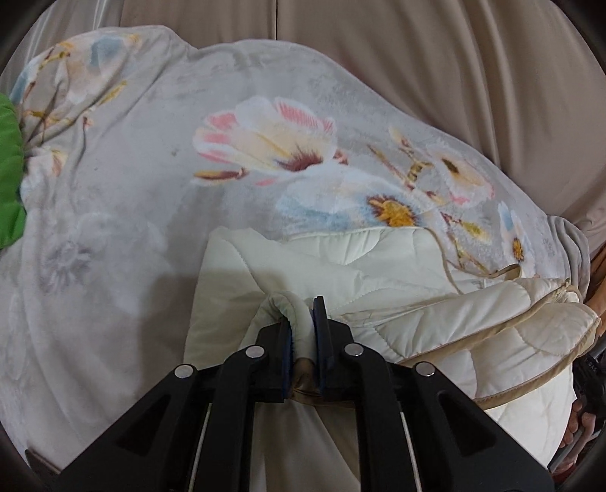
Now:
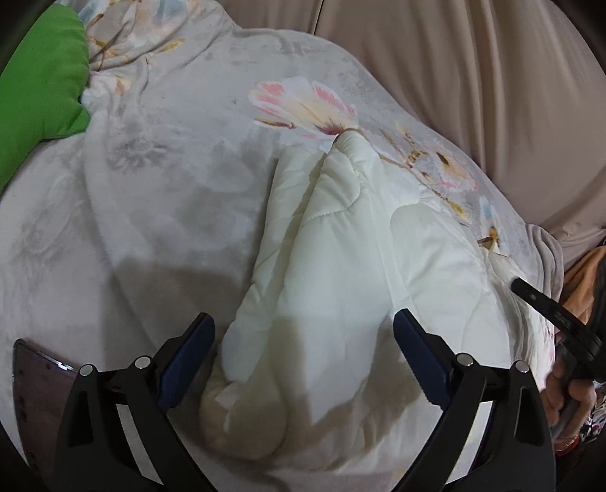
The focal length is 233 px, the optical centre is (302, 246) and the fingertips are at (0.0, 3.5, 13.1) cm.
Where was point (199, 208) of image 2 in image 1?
[120, 342]
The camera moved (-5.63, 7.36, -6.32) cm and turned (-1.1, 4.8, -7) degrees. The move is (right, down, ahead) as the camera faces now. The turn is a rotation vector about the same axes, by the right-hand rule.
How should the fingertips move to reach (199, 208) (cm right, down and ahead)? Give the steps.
Same point in image 1: (120, 342)
Lens distortion: too large to triangulate
Depth ≈ 15.9 cm
Right of the camera ≈ -7.6 cm
Down from the camera ≈ -2.8 cm
From the fingertips = (right, down, depth) - fingertips = (-7.6, -2.8, 15.9) - (0.0, 3.5, 13.1) = (-7.6, -6.3, 2.8) cm
Between the fingers? no
